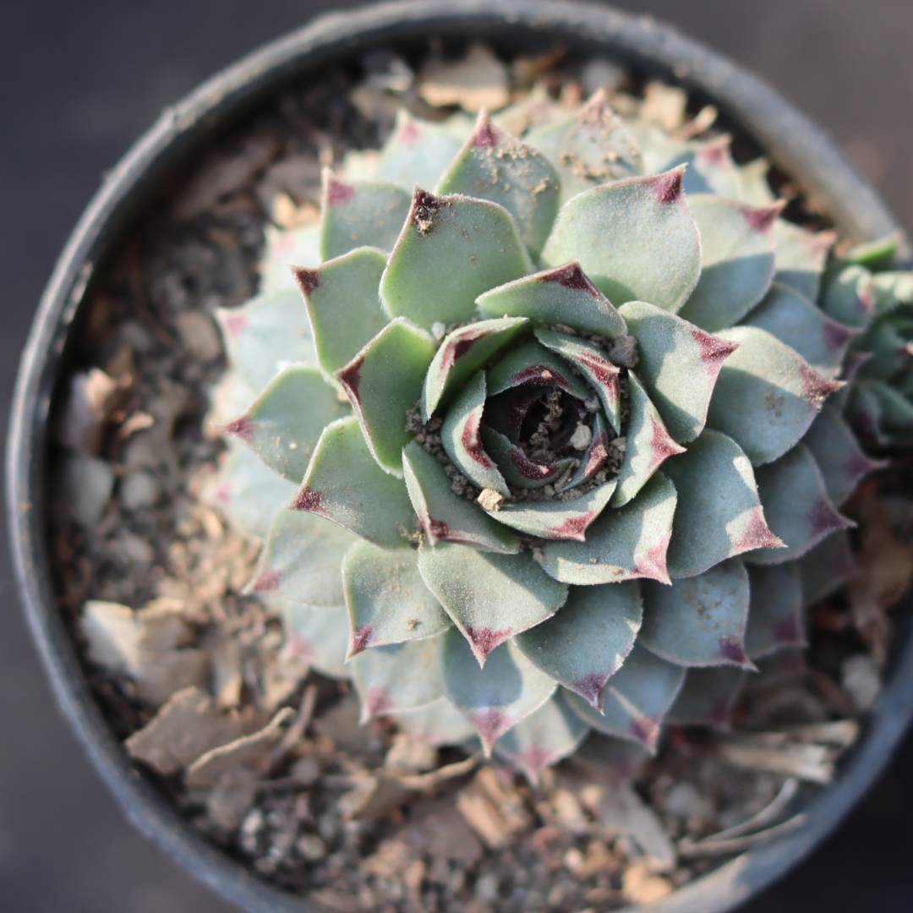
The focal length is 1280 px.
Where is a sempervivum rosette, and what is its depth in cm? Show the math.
Location: (545, 433)
Opposite edges: (486, 748), (600, 95)
Apparent size = √((600 − 486)² + (748 − 95)²) = 663 px
Real size ≈ 5.7 cm
Depth = focal length × real size / apparent size = 1280 × 5.7 / 663 = 11.0 cm
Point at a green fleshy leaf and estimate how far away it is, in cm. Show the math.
Location: (631, 240)
Opposite edges: (555, 220), (699, 257)
Apparent size = √((699 − 555)² + (257 − 220)²) = 149 px
Real size ≈ 1.3 cm
Depth = focal length × real size / apparent size = 1280 × 1.3 / 149 = 11.2 cm
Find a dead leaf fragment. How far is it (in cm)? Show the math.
Location: (186, 731)
Opposite edges: (128, 751), (252, 713)
Apparent size = √((252 − 128)² + (751 − 713)²) = 130 px
Real size ≈ 1.4 cm
Depth = focal length × real size / apparent size = 1280 × 1.4 / 130 = 13.8 cm
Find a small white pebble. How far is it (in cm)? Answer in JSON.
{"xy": [861, 680], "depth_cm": 14.4}
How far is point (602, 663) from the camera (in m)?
0.109
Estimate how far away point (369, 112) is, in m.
0.148
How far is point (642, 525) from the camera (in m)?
0.106
